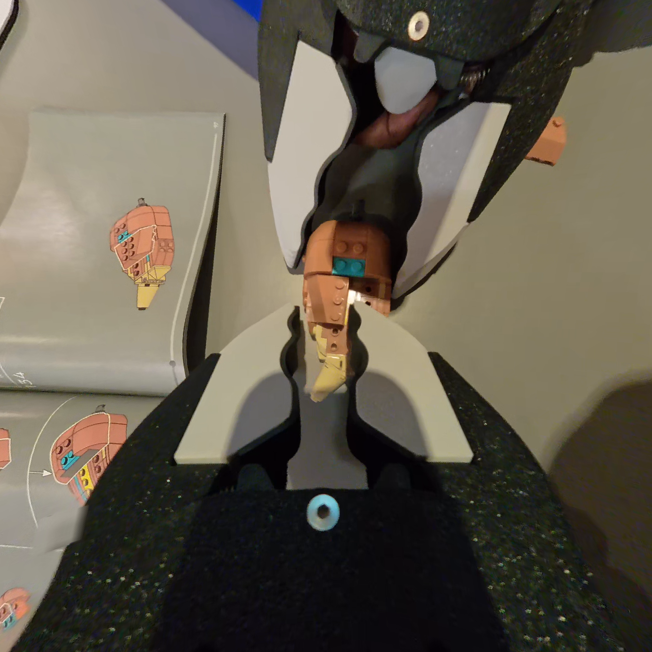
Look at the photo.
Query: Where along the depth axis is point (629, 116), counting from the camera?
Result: 16.8 centimeters
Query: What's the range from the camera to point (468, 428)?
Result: 6.9 centimeters
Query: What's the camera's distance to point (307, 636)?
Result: 3.7 centimeters
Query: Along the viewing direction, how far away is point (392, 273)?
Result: 15.6 centimeters
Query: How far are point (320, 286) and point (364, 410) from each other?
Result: 8.1 centimeters
